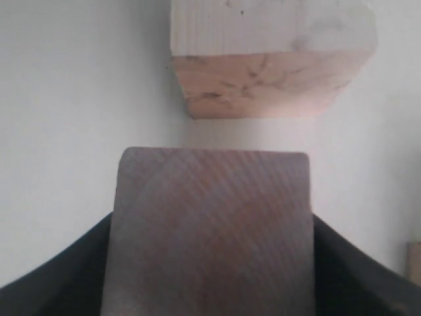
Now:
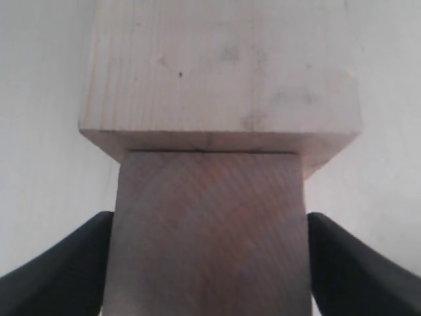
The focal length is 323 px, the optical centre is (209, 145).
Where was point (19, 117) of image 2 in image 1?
[86, 75]
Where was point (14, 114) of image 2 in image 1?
[82, 73]
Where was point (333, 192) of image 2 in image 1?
[354, 109]
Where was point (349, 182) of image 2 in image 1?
[367, 99]
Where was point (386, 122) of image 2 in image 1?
[393, 50]
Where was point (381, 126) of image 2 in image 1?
[389, 54]
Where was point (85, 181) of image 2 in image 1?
[152, 120]
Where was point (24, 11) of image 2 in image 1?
out of view
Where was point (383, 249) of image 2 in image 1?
[397, 148]
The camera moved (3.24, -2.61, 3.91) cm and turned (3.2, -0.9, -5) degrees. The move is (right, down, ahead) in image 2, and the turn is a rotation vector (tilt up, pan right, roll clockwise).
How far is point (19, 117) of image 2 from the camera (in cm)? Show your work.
Same point in image 1: (86, 75)
Lens distortion: small
Corrected for the turn = (86, 75) rotated by (-3.2, 0.9, 5) degrees = (99, 84)
Disparity in x = 99 - 19 = 80 px
Pixels from centre = 99 - 209 = -110 px
Depth = (focal length * move right - pixels from centre * move ahead) / disparity = (323 * 3.24 - (-110) * 3.91) / 80 = (1046.52 - (-430.1)) / 80 = 1476.62 / 80 = 18.5 cm
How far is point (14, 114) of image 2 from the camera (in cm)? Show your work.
Same point in image 1: (82, 73)
Lens distortion: small
Corrected for the turn = (82, 73) rotated by (-3.2, 0.9, 5) degrees = (95, 82)
Disparity in x = 95 - 14 = 81 px
Pixels from centre = 95 - 209 = -114 px
Depth = (focal length * move right - pixels from centre * move ahead) / disparity = (323 * 3.24 - (-114) * 3.91) / 81 = (1046.52 - (-445.74)) / 81 = 1492.26 / 81 = 18.4 cm
